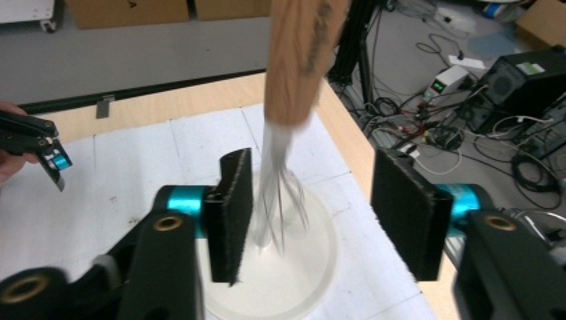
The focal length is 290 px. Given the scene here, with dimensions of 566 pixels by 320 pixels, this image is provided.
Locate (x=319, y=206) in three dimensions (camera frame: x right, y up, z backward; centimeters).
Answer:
(5.4, -6.8, -42.5)

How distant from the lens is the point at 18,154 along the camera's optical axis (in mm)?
296

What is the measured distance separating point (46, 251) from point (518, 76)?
161.2 centimetres

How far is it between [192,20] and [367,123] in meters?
1.233

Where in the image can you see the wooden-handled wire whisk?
[301, 74]

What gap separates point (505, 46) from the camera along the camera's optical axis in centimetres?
199.1

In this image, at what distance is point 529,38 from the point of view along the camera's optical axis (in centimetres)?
198.9

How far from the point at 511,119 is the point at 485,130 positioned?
11.4 cm

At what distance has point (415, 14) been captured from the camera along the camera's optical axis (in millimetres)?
2130

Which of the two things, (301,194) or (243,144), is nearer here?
(301,194)

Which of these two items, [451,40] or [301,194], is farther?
[451,40]

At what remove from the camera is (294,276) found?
1.195 feet

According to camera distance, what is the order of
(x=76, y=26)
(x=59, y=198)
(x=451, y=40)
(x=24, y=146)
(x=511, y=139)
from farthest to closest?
(x=451, y=40) → (x=76, y=26) → (x=511, y=139) → (x=59, y=198) → (x=24, y=146)

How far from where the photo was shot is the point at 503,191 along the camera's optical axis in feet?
4.236

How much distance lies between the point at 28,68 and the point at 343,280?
178.0 cm

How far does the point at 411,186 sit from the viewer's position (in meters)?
0.079

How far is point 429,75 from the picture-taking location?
172.0cm

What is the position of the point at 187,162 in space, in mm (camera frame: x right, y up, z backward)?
(-151, -4, -463)
